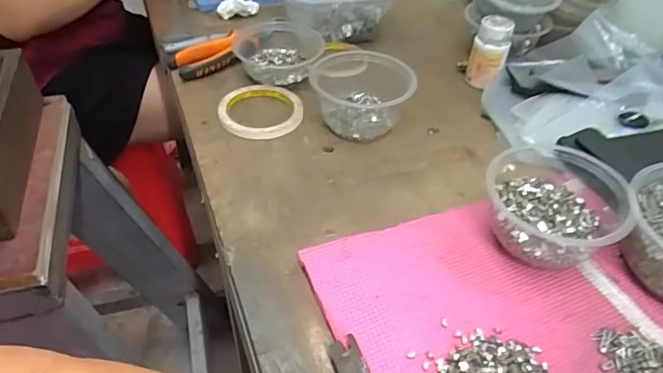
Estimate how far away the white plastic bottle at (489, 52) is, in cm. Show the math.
Edges: (501, 15), (477, 88)
Physical size ≈ 9.7 cm
Apparent size = √((501 − 477)² + (88 − 15)²) = 77 px
Focal length ≈ 490 px
Depth = focal length × physical size / apparent size = 490 × 9.7 / 77 = 61.7 cm
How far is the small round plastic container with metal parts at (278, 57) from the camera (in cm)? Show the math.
Edges: (232, 50), (324, 50)
Physical size ≈ 12.1 cm
Apparent size = 324 − 232 = 92 px
Depth = focal length × physical size / apparent size = 490 × 12.1 / 92 = 64.4 cm
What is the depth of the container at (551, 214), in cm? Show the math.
Edges: (491, 207), (632, 207)
Physical size ≈ 12.2 cm
Apparent size = 632 − 491 = 141 px
Depth = focal length × physical size / apparent size = 490 × 12.2 / 141 = 42.4 cm
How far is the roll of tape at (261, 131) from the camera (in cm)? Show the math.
Edges: (217, 112), (303, 112)
Physical size ≈ 10.3 cm
Apparent size = 303 − 217 = 86 px
Depth = focal length × physical size / apparent size = 490 × 10.3 / 86 = 58.7 cm
